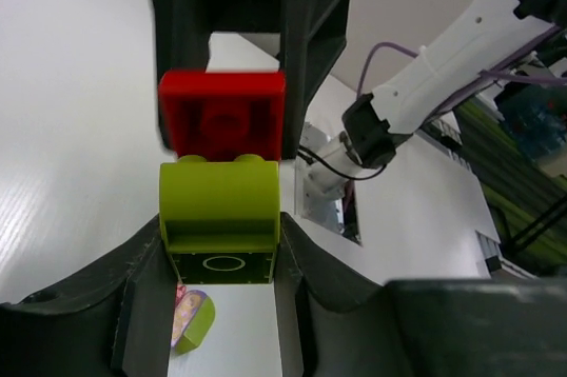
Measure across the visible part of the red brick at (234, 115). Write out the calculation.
Physical size ≈ 3.2 cm
Edges: (163, 114), (282, 117)
Size in the image = √((282 − 163)² + (117 − 114)²) = 119 px
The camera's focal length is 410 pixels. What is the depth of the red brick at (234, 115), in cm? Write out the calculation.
Distance = focal length × physical size / size in the image = 410 × 3.2 / 119 = 11.0 cm
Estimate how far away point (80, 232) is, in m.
0.392
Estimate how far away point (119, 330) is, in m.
0.078
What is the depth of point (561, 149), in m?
3.901
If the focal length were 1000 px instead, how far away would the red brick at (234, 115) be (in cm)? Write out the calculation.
Distance = focal length × physical size / size in the image = 1000 × 3.2 / 119 = 26.9 cm
